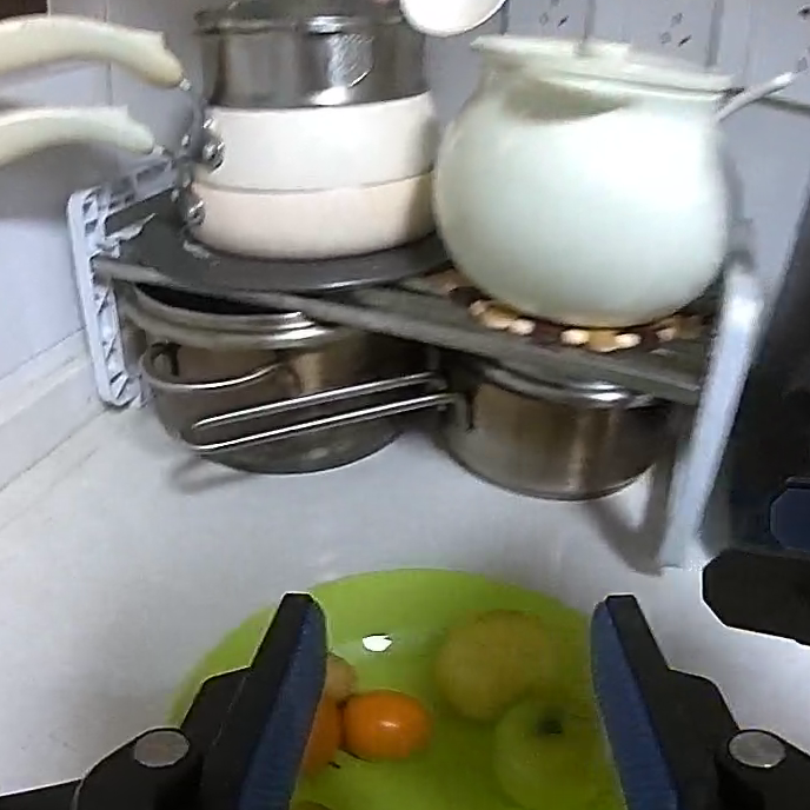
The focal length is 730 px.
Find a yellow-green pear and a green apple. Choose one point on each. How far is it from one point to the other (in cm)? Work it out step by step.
Yellow-green pear: pixel (497, 663), depth ~ 28.2 cm
Green apple: pixel (546, 755), depth ~ 24.6 cm
Difference across the image ~ 3.0 cm
Depth difference = 28.2 - 24.6 = 3.6 cm
Total distance = sqrt(difference across the image**2 + depth difference**2) = sqrt(3.0**2 + 3.6**2) = 4.7 cm
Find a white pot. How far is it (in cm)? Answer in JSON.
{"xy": [579, 207], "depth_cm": 29.4}
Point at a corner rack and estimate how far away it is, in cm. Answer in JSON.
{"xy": [397, 301], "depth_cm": 36.6}
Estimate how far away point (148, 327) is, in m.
0.383
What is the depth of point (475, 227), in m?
0.322
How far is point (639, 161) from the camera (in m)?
0.283
